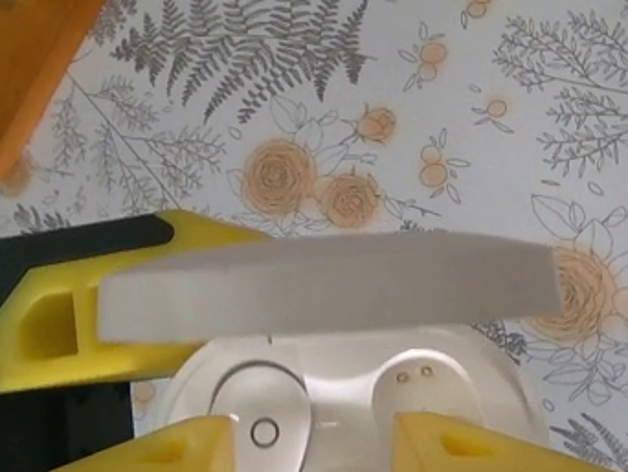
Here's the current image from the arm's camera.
Along the viewing direction, how far away is pixel (594, 349)?
Options: 64.0 cm | 30.3 cm
30.3 cm
I wonder if pixel (147, 24) is further away from the camera than pixel (505, 415).
Options: No | Yes
Yes
Find the distance between pixel (452, 81) and the camera.
Options: 34.1 cm | 122.3 cm | 64.6 cm | 18.0 cm
34.1 cm
How far away from the viewer does pixel (302, 224) sit?
Options: 71.9 cm | 17.9 cm | 35.8 cm
35.8 cm
Depth order question: does pixel (307, 373) come after pixel (50, 65) going away from the camera?
Options: Yes | No
No
